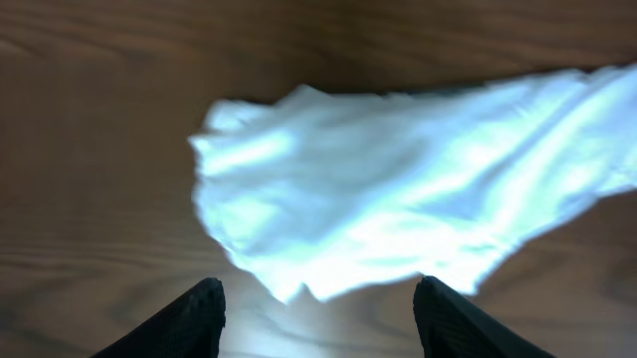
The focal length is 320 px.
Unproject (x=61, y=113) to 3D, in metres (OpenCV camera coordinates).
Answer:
(-0.217, -0.055, 0.267)

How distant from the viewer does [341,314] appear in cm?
28.3

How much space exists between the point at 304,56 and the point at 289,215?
0.141 metres

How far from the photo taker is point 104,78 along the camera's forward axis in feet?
0.890

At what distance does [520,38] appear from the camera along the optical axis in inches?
12.09

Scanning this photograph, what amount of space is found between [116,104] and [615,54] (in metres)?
0.468

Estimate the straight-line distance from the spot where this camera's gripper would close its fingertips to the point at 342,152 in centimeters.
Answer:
19.5

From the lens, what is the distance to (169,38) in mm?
277

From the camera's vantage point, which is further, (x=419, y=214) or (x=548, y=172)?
(x=548, y=172)

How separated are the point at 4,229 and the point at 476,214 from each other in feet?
1.281

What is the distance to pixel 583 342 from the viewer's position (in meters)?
0.302

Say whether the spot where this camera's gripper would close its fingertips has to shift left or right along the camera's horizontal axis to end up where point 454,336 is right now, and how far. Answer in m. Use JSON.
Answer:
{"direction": "right", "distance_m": 0.030}

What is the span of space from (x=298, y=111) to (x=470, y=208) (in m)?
0.168

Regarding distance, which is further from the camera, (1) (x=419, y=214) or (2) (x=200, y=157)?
(2) (x=200, y=157)

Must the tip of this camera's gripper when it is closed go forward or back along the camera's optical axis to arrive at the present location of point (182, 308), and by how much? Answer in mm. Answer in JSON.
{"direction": "back", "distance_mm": 23}

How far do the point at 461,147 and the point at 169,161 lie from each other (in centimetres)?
24.5

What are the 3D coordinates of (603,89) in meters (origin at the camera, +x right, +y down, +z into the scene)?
(0.260, -0.082, 0.295)

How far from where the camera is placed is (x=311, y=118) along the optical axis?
28.4 centimetres

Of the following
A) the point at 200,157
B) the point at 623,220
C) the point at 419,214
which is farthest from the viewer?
the point at 623,220

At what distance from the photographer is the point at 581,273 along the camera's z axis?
30.5 centimetres

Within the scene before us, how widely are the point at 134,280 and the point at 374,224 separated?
206 millimetres

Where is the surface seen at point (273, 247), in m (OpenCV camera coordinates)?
(-0.041, 0.058, 0.279)

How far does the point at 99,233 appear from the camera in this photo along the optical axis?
0.876 feet

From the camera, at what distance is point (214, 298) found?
0.090m

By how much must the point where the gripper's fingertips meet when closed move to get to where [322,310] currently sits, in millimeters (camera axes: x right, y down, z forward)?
(3, 81, 186)

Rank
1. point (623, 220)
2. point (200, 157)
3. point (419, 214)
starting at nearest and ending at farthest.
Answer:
point (419, 214)
point (200, 157)
point (623, 220)
